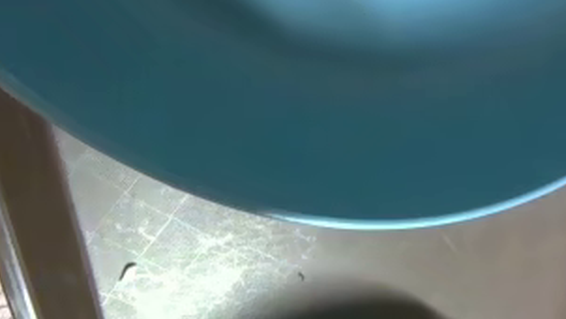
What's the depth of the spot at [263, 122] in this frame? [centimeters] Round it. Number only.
12

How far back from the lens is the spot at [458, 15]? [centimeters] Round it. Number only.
16

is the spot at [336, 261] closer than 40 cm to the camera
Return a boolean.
true

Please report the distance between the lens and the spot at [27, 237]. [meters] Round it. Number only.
0.15

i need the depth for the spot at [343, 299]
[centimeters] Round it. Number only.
19

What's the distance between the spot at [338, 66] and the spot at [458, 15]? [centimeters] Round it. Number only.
4

